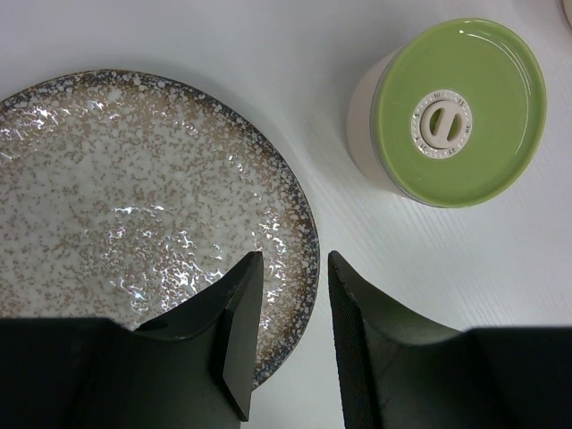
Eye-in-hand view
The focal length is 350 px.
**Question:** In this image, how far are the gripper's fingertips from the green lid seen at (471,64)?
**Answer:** 16.9 cm

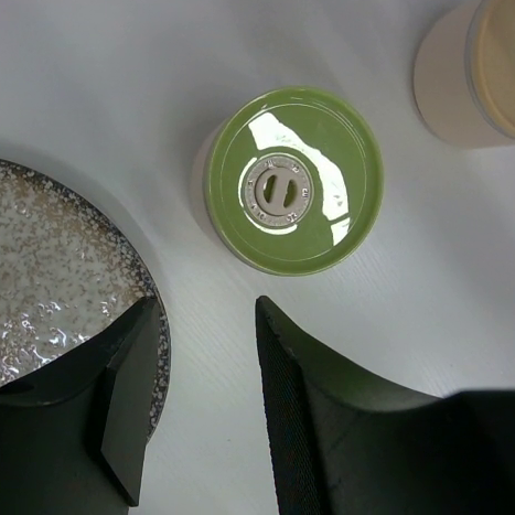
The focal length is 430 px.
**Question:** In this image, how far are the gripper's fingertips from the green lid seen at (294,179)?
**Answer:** 14.3 cm

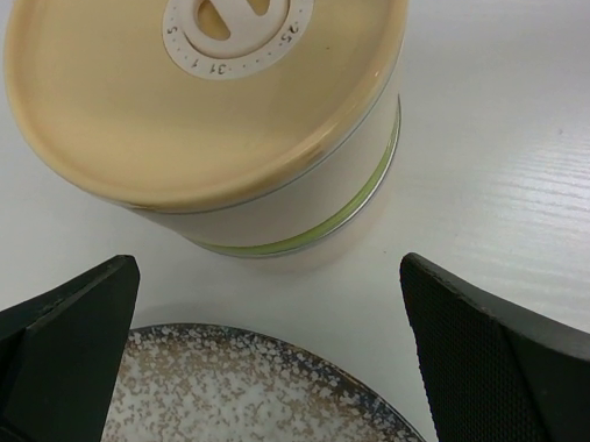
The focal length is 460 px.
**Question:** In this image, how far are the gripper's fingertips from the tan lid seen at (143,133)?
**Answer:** 5.9 cm

